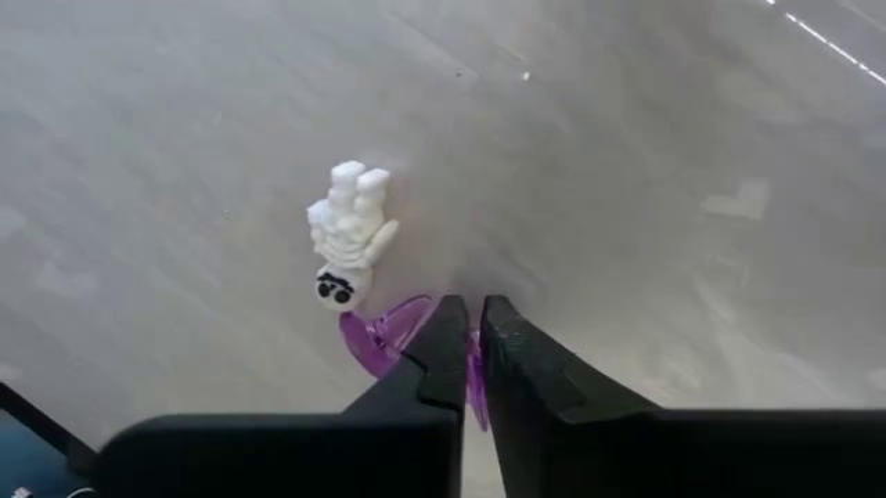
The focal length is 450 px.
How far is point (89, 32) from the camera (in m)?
0.11
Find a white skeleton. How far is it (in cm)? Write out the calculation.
Position in the image: (352, 234)
Edge pixels: (346, 162), (362, 300)
Span in pixels = sqrt((362 - 346)^2 + (300 - 162)^2) = 139 px
True span: about 3.1 cm
Depth = focal length * true span / span in pixels = 450 * 3.1 / 139 = 10.0 cm
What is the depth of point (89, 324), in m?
0.15
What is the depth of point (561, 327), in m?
0.10
